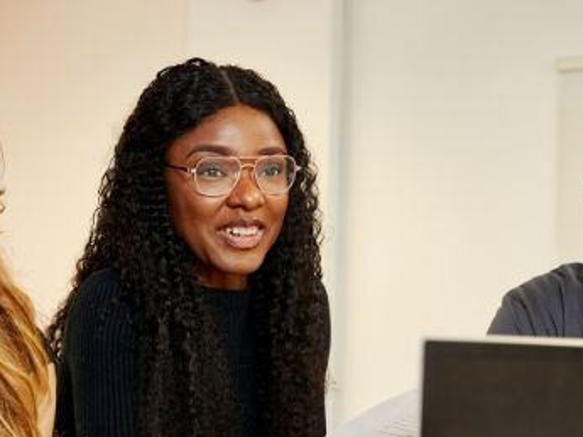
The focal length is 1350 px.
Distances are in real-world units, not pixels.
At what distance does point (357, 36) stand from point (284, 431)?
365 centimetres

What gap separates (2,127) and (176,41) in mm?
1035

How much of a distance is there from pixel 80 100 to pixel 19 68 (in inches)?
15.9

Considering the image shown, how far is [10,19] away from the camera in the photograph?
21.3 ft

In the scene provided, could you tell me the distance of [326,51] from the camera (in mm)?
5556

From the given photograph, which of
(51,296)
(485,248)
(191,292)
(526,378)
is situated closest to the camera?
(526,378)

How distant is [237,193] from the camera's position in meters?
2.21

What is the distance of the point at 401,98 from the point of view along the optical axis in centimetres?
555

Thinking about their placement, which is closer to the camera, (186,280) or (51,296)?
(186,280)

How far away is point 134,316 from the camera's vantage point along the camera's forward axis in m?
2.07

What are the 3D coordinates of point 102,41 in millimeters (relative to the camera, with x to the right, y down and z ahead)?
(-877, -822, 6255)

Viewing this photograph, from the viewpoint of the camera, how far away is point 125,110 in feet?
20.1

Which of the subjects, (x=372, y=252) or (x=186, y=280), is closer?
(x=186, y=280)

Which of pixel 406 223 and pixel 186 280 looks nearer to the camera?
pixel 186 280

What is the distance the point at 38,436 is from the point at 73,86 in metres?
4.45

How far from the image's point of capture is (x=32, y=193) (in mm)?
6349

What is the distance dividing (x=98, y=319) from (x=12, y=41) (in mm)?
4686

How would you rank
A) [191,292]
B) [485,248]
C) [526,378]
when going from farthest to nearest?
1. [485,248]
2. [191,292]
3. [526,378]

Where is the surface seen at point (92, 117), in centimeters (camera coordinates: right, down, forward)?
(-92, -47, 623)

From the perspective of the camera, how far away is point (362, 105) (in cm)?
563

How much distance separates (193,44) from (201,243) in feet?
12.3

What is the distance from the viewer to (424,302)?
5414 millimetres

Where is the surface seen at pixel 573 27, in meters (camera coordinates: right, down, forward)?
(1.08, -0.73, 5.19)
